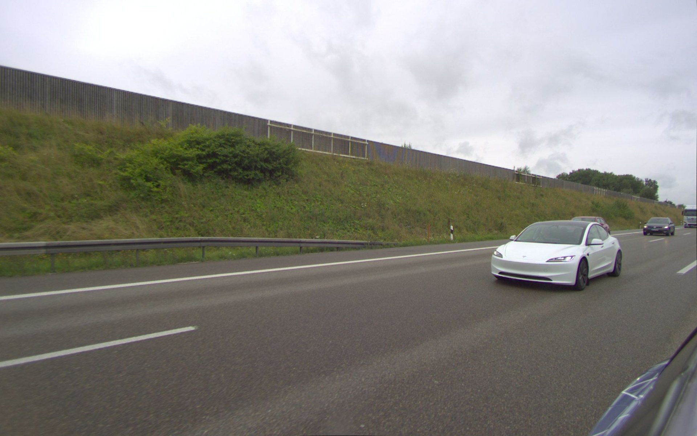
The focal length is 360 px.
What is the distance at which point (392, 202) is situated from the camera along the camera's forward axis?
26.9 meters

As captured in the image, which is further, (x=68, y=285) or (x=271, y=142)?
(x=271, y=142)

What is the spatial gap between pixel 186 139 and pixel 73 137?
202 inches

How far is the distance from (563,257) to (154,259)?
1150 cm

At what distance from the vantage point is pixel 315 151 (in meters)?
28.2

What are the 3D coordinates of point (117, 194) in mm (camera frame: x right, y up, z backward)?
(-9587, 797, -15268)

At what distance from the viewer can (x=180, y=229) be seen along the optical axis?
15.4 m

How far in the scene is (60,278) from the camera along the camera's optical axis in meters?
8.24

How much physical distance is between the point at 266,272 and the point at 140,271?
3.30 m

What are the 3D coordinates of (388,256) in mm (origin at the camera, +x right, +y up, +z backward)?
(1632, -1500, -13151)

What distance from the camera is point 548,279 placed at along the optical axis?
7.49m

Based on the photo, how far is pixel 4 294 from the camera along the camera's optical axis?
6.62 meters

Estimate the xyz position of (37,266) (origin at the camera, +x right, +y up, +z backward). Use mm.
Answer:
(-8252, -1355, -9724)

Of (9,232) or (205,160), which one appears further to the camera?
(205,160)

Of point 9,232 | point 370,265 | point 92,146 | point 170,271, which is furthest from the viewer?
point 92,146

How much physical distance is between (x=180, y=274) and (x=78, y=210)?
7.67 m

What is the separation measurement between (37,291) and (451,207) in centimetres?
2965

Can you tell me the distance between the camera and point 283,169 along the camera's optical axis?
74.8ft

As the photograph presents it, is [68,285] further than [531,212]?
No

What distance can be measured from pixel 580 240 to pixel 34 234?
16.2 metres

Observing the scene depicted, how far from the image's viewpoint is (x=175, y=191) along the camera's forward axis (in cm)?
1699

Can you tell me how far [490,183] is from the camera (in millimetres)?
44432

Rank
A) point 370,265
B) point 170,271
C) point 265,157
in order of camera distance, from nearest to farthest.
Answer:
1. point 170,271
2. point 370,265
3. point 265,157
